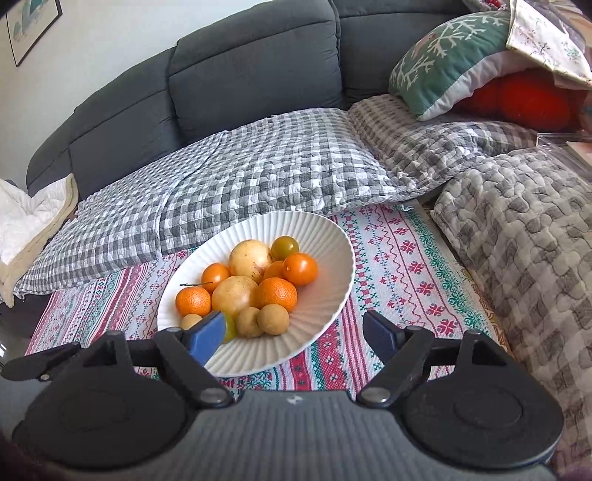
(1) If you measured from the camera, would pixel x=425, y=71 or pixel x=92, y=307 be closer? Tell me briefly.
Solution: Weighing pixel x=425, y=71 against pixel x=92, y=307 for camera distance, the nearer is pixel x=425, y=71.
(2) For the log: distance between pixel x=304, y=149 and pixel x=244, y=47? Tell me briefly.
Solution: The estimated distance from pixel x=244, y=47 to pixel x=304, y=149 is 52.2 centimetres.
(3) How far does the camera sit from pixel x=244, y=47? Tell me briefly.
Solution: Pixel x=244, y=47 appears at a camera distance of 65.9 centimetres.
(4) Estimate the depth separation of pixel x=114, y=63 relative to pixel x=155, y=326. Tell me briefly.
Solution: Relative to the camera, pixel x=114, y=63 is deeper than pixel x=155, y=326 by 51.8 centimetres.
